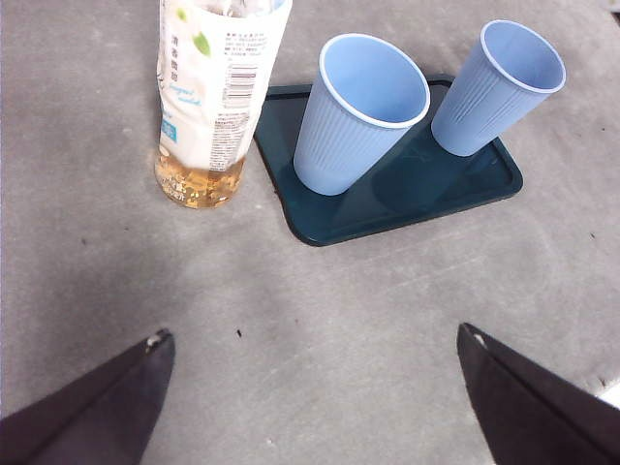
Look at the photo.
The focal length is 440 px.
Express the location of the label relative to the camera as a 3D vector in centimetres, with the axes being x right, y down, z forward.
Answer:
(-5.1, -8.8, 22.4)
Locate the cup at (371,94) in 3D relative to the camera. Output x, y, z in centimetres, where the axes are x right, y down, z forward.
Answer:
(4.3, -11.2, 35.4)
